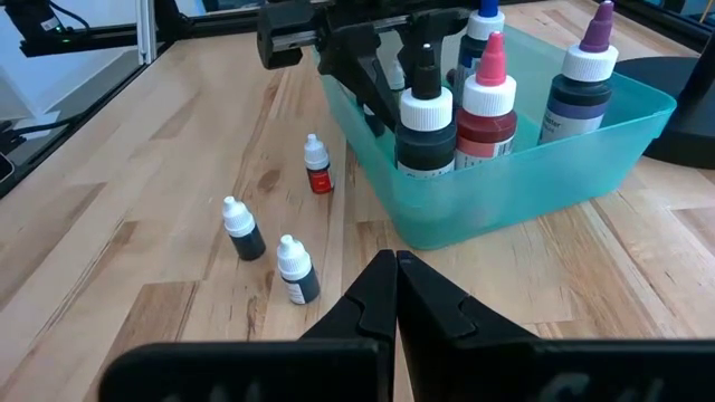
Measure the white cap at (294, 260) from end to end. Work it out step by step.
Real size ~ 2.2 cm
Opposite edges: (294, 239), (294, 279)
Size in pixels = 279 - 239 = 40 px
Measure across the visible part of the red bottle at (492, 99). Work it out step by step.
Real size ~ 2.6 cm
Opposite edges: (463, 99), (513, 100)
Size in pixels = sqrt((513 - 463)**2 + (100 - 99)**2) = 50 px
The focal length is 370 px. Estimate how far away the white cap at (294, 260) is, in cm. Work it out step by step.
Distance = focal length * real size / size in pixels = 370 * 2.2 / 40 = 20.4 cm
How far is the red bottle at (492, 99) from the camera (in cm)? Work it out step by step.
Distance = focal length * real size / size in pixels = 370 * 2.6 / 50 = 19.2 cm
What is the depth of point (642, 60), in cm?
35.8
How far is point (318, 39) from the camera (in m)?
0.253
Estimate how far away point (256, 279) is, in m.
0.234
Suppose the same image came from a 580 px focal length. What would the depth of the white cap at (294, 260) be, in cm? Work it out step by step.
Distance = focal length * real size / size in pixels = 580 * 2.2 / 40 = 31.9 cm
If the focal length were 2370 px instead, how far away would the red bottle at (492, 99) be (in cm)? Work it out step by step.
Distance = focal length * real size / size in pixels = 2370 * 2.6 / 50 = 123.2 cm
